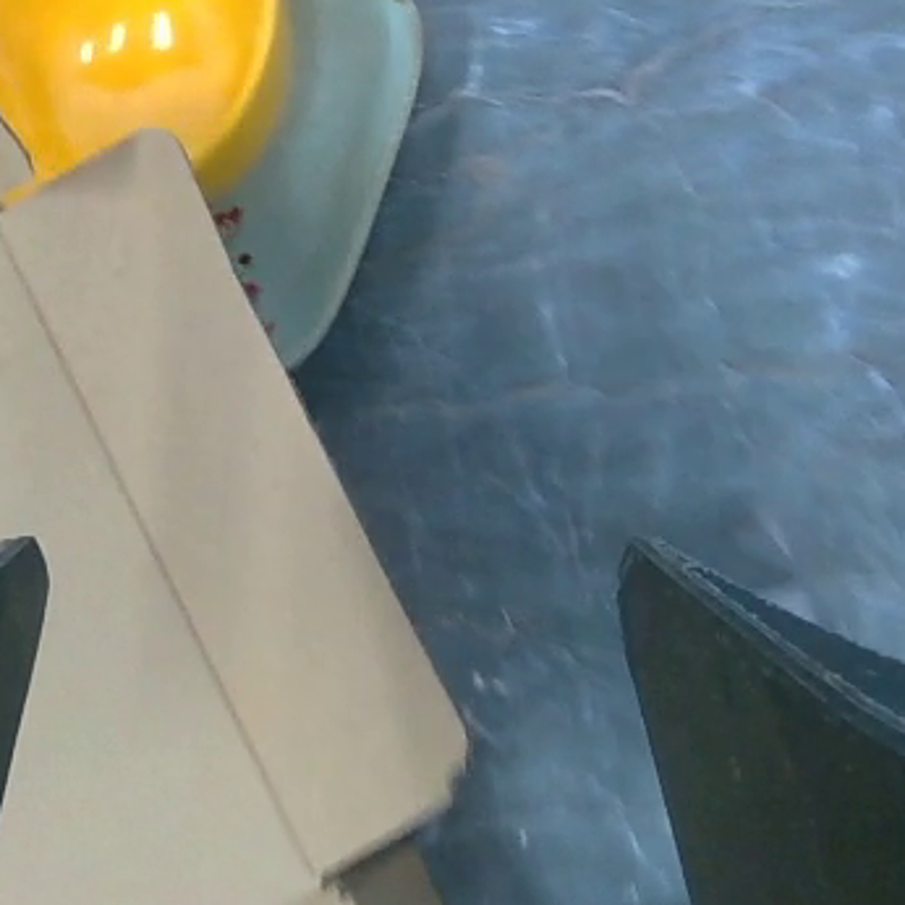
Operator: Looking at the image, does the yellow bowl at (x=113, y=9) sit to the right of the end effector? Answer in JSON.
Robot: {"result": false}
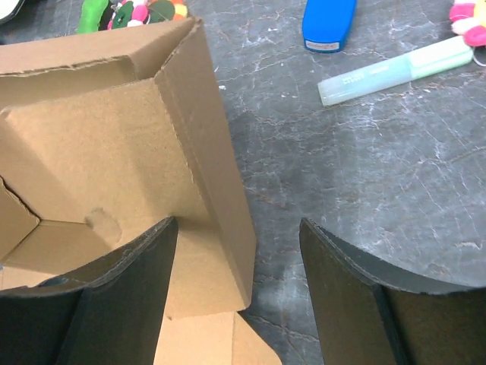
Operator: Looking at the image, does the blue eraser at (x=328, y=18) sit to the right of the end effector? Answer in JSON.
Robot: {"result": true}
